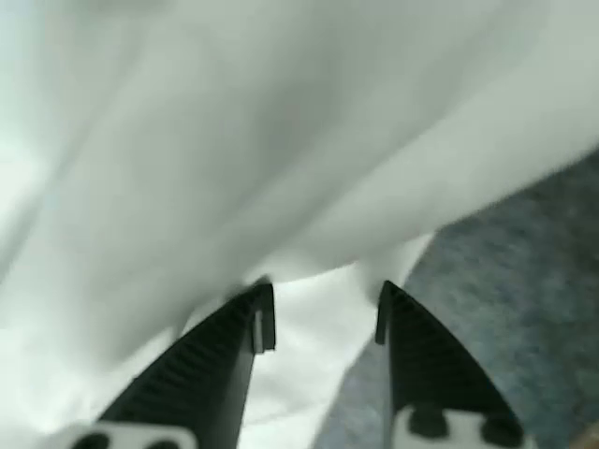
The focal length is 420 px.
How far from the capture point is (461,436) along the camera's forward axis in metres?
0.07

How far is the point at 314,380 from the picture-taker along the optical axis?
5.98 inches

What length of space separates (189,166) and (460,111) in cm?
7.6

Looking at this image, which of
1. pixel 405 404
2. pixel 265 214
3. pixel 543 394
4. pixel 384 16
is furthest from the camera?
pixel 543 394

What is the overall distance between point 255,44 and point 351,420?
135mm

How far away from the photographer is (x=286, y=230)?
0.13 meters

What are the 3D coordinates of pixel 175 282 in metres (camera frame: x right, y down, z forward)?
(-0.038, 0.018, 0.132)

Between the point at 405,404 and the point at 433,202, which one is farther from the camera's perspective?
the point at 433,202

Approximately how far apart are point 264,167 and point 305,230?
0.02 metres

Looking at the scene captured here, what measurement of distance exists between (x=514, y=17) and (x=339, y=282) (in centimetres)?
8.7

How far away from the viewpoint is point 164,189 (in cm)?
11.9

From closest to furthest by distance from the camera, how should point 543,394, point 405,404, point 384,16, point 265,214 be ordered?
point 405,404 → point 384,16 → point 265,214 → point 543,394

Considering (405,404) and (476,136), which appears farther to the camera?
(476,136)

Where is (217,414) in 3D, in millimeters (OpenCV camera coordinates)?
(-16, 37, 83)

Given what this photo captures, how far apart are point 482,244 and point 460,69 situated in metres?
0.05

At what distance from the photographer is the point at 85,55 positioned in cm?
10.4

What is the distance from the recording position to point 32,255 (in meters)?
0.12

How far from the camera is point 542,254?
0.14 metres

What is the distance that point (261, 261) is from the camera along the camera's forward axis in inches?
5.15

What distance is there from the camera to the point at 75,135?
0.11m

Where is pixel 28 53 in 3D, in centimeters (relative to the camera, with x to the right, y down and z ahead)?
(-6.6, -4.2, 10.3)

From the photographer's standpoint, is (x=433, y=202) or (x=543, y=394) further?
(x=543, y=394)

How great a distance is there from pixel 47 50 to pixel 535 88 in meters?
0.12
